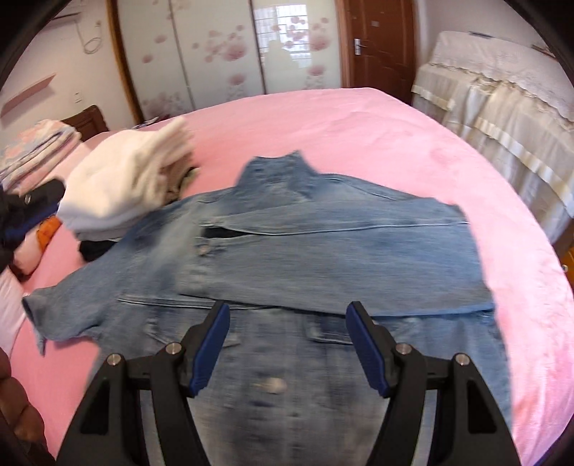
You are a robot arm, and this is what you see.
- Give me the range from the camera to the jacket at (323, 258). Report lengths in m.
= 0.273
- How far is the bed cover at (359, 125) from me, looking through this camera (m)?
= 0.582
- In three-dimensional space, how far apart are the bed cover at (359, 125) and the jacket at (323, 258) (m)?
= 0.527
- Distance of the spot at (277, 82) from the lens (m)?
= 1.550
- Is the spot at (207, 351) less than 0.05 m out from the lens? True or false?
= false
